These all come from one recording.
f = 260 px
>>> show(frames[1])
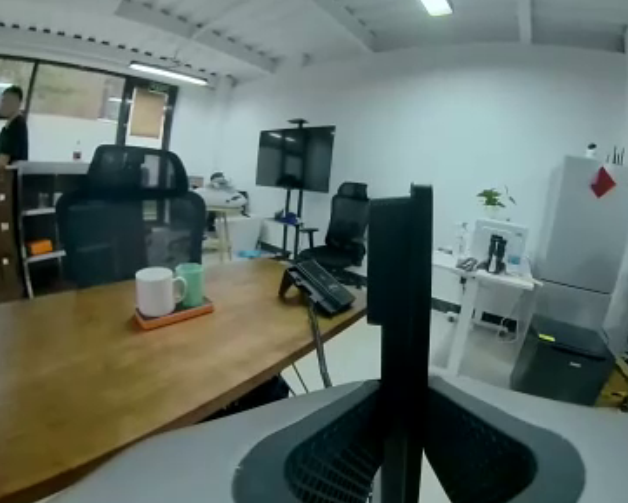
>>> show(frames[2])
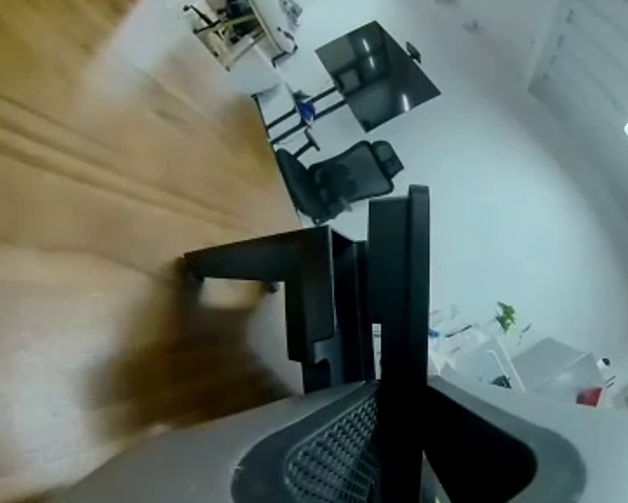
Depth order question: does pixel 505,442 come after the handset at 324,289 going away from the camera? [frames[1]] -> Nope
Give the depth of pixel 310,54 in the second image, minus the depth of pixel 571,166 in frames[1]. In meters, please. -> 1.60
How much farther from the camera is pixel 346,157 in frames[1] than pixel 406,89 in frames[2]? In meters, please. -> 1.00
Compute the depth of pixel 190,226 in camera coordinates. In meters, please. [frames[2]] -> 0.18
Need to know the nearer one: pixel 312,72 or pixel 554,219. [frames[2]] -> pixel 554,219
